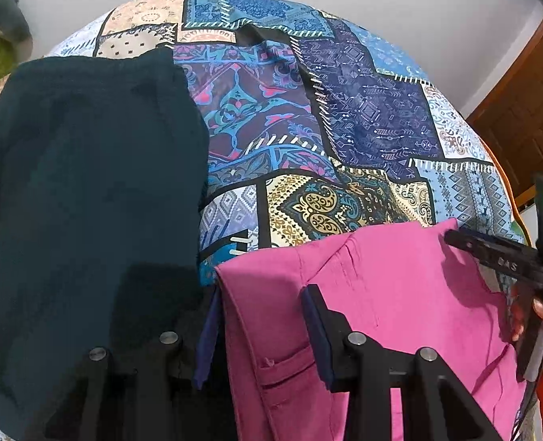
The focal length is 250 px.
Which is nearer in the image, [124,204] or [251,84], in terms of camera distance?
[124,204]

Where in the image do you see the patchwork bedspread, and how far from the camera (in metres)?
(302, 132), 0.221 metres

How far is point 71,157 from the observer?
0.114 meters

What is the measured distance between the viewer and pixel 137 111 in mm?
134

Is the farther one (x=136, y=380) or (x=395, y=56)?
(x=395, y=56)

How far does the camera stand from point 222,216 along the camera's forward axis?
0.161 metres

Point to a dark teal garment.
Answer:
[82,212]

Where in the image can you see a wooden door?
[534,104]

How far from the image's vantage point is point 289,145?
19.6cm

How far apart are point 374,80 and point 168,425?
0.416 meters

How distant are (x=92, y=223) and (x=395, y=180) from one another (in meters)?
0.303

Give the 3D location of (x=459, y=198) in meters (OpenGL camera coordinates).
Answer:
(0.259, 0.032, -0.266)

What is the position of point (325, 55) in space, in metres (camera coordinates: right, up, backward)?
(0.084, 0.252, -0.308)

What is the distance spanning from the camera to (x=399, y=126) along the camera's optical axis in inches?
11.77

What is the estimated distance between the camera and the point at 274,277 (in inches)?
4.46

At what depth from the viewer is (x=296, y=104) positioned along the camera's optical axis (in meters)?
0.268

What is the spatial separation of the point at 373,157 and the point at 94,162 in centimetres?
28.2

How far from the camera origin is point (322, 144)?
9.22 inches

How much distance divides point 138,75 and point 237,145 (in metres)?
0.107

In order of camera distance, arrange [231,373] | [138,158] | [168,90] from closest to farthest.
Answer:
[231,373] → [138,158] → [168,90]
